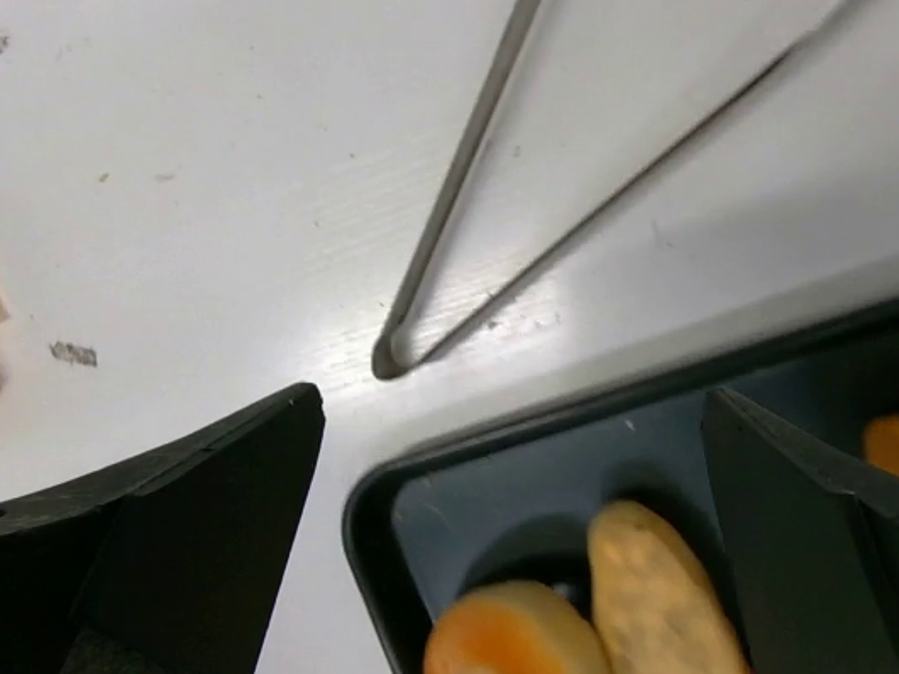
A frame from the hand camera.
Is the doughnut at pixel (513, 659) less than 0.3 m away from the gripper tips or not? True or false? true
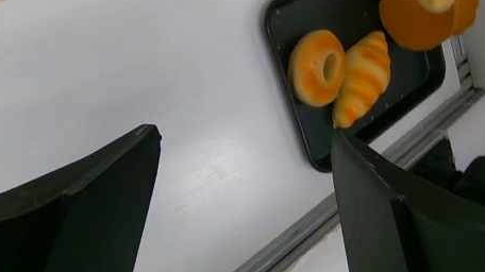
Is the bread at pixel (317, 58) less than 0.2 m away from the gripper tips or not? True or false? false
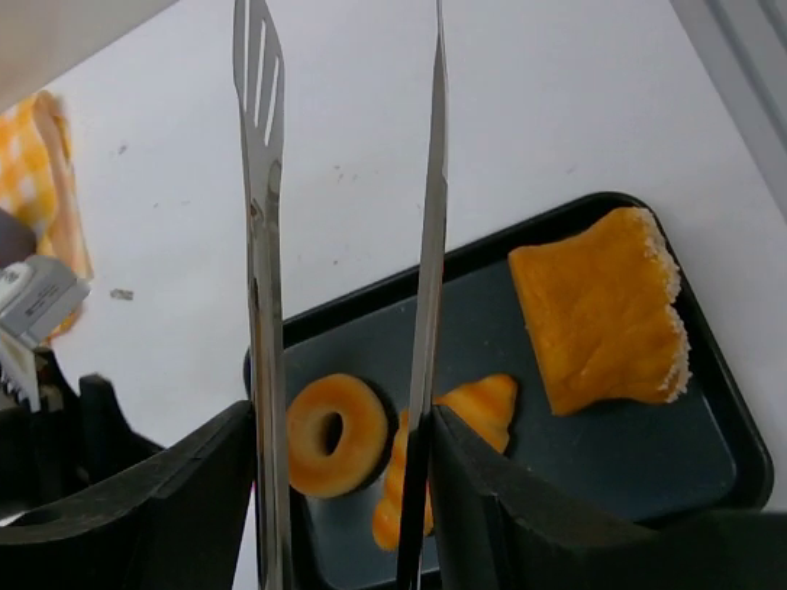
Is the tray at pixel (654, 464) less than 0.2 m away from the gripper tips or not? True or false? false
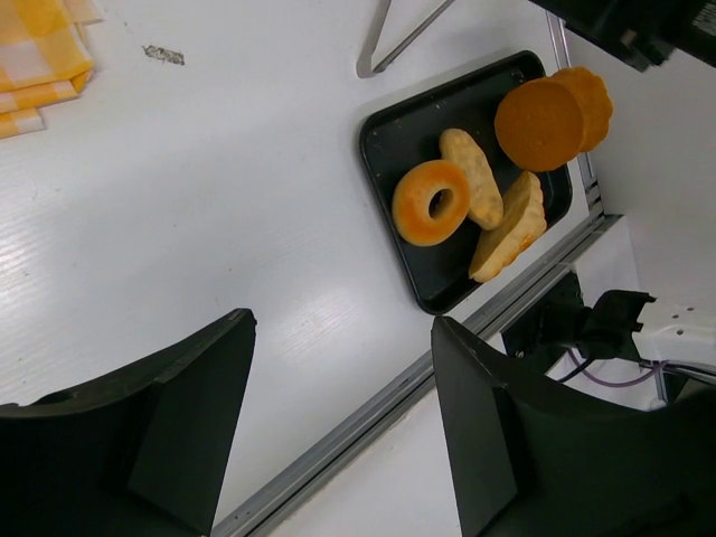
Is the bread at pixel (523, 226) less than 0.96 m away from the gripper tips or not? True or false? true
